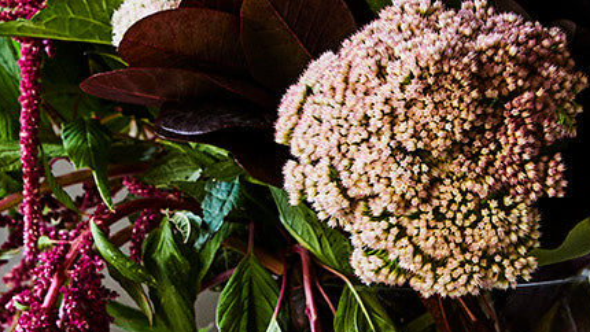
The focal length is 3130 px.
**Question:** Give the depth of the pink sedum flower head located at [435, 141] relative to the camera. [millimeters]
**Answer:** 1096mm

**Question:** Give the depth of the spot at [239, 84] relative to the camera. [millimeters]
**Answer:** 1172mm

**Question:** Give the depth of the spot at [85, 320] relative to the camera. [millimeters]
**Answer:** 1219mm

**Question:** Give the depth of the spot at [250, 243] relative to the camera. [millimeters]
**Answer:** 1232mm

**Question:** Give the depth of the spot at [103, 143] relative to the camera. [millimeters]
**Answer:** 1248mm

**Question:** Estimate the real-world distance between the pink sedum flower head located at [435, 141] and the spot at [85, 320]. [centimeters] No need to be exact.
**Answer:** 19cm

